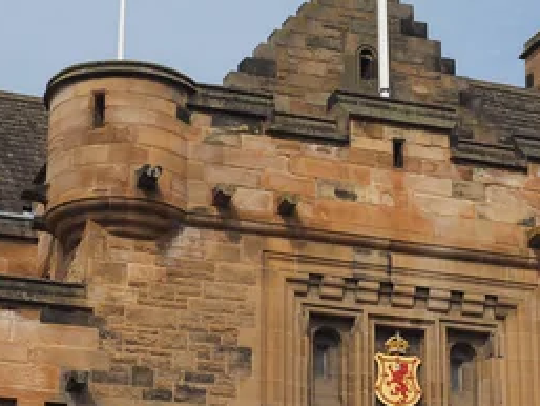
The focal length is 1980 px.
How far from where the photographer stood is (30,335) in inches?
872

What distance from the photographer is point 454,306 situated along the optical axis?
24131 mm

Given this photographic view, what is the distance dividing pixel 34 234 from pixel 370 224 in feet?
15.6

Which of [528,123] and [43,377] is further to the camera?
[528,123]

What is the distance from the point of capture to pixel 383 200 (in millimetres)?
24136

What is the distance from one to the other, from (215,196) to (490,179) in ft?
12.0

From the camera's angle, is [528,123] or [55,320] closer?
[55,320]

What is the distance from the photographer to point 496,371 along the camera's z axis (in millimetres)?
24111

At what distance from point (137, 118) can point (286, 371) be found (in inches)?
135

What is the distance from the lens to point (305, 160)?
2396 cm

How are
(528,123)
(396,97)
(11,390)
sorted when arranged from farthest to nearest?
(528,123), (396,97), (11,390)

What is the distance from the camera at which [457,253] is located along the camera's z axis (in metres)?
24.2

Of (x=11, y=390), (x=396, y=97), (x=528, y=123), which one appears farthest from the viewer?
(x=528, y=123)

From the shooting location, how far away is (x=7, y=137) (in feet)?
96.0

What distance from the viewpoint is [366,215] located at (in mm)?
23972

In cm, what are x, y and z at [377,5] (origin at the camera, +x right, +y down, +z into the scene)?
(144, -266, 2659)

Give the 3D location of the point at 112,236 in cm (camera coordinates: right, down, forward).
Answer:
(-182, 39, 2290)

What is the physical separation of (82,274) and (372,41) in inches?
234

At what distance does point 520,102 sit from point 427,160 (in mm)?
7839

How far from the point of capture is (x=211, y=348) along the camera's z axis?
2286 centimetres

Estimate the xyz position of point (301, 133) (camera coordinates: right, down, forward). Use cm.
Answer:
(38, -84, 2397)

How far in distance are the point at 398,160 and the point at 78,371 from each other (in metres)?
5.00
